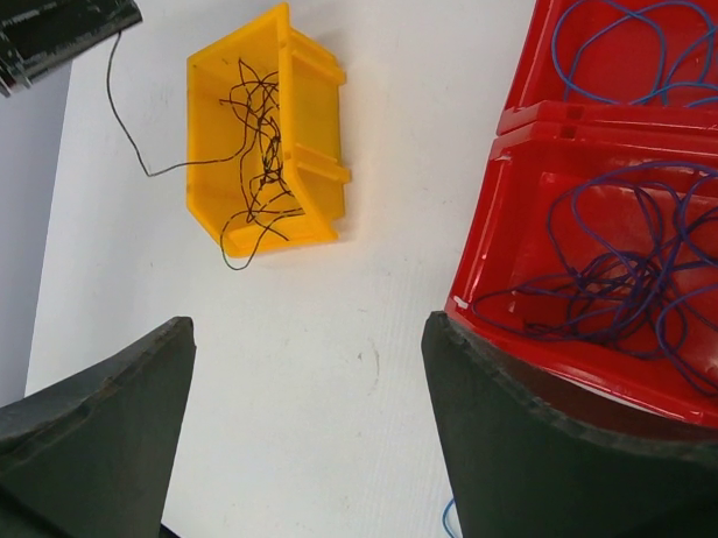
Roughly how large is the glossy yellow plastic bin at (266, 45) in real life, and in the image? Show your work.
Physical span ≈ 18.6 cm
Edge pixels: (258, 18), (272, 249)
Span in the image = √((272 − 258)² + (249 − 18)²) = 231 px
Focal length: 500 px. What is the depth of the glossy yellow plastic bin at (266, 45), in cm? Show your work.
Distance = focal length × physical span ÷ span in the image = 500 × 18.6 ÷ 231 = 40.3 cm
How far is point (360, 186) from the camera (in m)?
0.417
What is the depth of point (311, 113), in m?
0.396
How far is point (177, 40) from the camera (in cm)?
60.5
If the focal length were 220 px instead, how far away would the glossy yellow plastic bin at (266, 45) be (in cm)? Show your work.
Distance = focal length × physical span ÷ span in the image = 220 × 18.6 ÷ 231 = 17.7 cm
